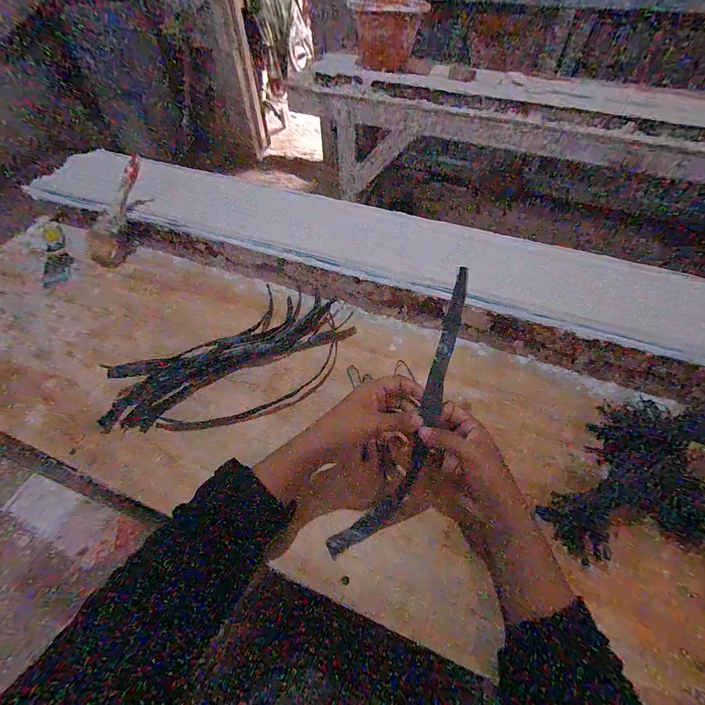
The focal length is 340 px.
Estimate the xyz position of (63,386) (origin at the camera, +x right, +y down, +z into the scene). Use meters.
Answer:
(-0.402, 0.048, 0.474)

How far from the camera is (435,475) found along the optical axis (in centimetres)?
37.6

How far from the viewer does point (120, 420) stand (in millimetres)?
430

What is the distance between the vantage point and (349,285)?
568 mm

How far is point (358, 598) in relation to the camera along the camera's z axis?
1.101 feet

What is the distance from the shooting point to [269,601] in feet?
1.071

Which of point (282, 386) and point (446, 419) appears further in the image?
point (282, 386)

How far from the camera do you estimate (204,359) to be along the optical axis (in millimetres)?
475

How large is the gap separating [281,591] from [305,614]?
0.030 meters

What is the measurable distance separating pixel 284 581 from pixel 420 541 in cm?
14.2

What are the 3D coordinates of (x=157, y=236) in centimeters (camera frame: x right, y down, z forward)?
(-35.6, -21.1, 62.2)

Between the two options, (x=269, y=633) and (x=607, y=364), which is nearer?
(x=269, y=633)

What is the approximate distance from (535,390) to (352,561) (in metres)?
0.324

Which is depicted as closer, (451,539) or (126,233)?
(451,539)

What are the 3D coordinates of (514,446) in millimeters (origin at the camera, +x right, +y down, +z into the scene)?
(201, 116, 421)

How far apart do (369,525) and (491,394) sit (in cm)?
23.8

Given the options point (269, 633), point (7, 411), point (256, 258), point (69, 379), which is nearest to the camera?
point (269, 633)

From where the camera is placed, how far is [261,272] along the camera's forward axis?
59.4cm

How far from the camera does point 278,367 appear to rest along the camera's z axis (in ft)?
1.625

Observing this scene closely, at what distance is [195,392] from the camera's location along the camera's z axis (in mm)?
456

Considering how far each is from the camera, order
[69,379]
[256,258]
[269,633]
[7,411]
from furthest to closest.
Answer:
[256,258], [69,379], [7,411], [269,633]

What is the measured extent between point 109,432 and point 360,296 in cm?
39.3

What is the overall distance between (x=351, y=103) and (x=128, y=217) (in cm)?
92.7
